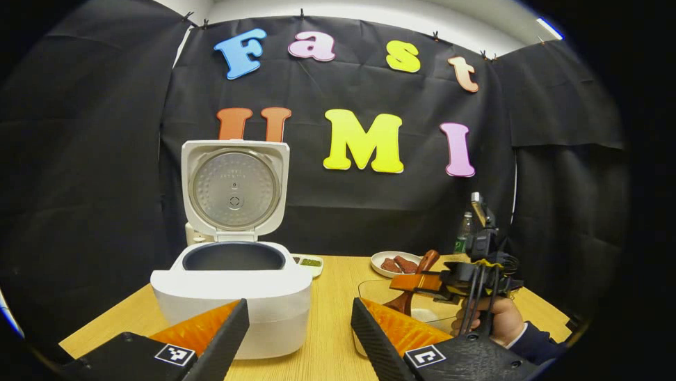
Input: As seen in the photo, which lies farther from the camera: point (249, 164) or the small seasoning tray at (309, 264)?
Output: small seasoning tray at (309, 264)
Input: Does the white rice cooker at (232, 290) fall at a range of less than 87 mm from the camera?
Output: No.
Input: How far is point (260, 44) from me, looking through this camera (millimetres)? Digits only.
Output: 807
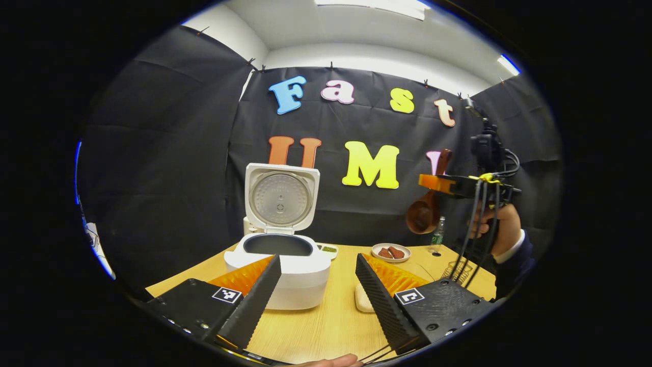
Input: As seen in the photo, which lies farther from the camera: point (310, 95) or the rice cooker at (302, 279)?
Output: point (310, 95)
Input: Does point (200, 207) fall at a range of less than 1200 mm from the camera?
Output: Yes.
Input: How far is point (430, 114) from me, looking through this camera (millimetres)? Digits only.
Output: 896
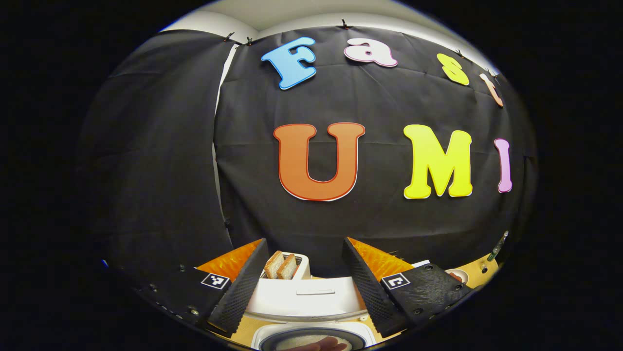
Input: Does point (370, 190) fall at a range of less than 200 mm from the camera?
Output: No.
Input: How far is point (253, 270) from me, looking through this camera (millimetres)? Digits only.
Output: 100
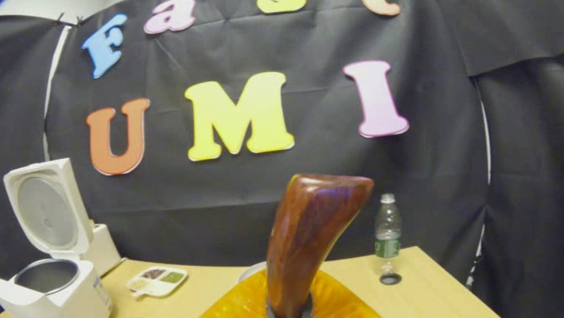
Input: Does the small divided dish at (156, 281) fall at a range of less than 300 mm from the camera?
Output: No.
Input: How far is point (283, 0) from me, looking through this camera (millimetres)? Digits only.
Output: 742
